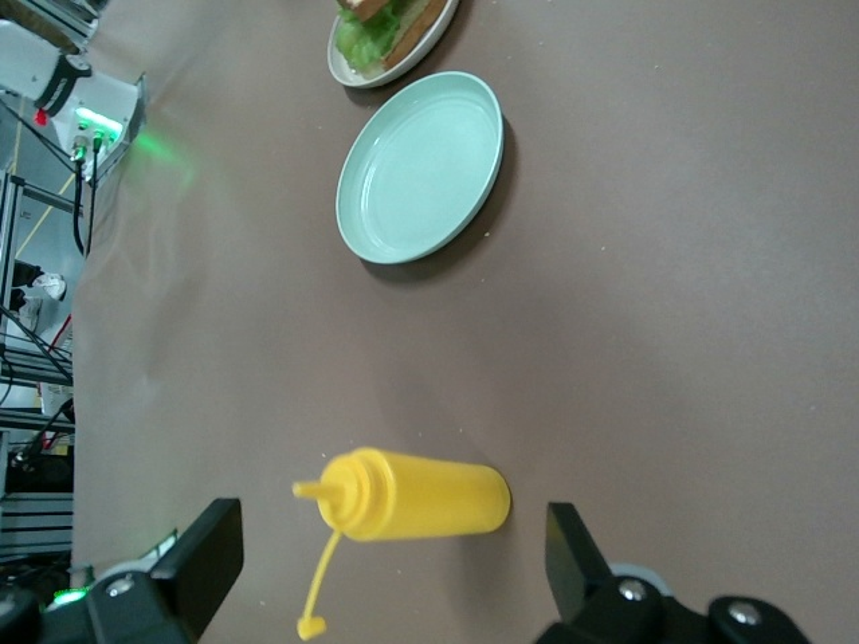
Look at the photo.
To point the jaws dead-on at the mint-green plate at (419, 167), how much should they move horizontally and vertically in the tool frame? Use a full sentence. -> In the gripper's frame, pointing the fingers straight at the mint-green plate at (419, 167) calls for a shift of 0.1 cm right and 17.4 cm up.
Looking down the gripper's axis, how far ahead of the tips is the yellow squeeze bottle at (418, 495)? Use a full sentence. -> The forward distance from the fingertips along the approach axis to the yellow squeeze bottle at (418, 495) is 11.1 cm.
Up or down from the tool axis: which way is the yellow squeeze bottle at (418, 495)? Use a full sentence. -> To aim directly at the yellow squeeze bottle at (418, 495), the end effector must shift, in its own frame, down.
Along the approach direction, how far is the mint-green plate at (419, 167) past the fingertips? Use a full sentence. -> Along where the gripper points, the separation between its tips and the mint-green plate at (419, 167) is 37.8 cm.
